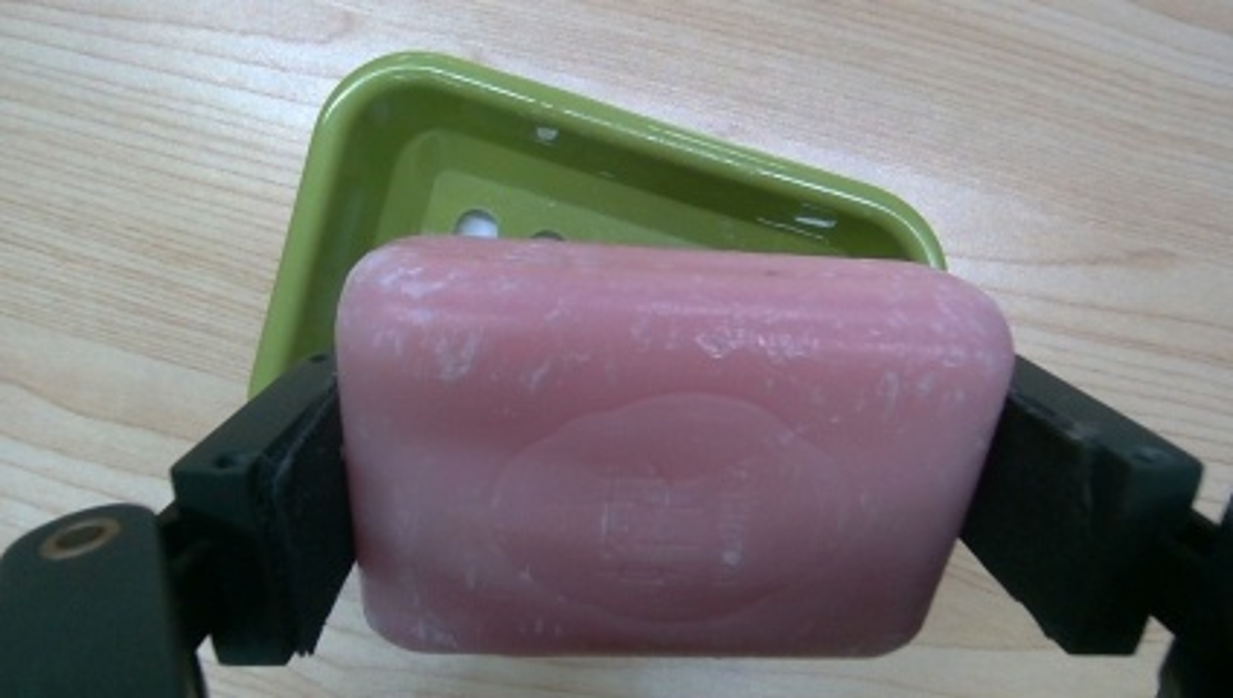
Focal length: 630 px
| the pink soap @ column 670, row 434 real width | 0.049 metres |
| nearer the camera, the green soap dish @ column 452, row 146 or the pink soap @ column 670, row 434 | the pink soap |
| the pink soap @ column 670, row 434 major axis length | 0.074 metres |
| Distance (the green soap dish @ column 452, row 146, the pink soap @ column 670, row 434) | 0.102 metres |
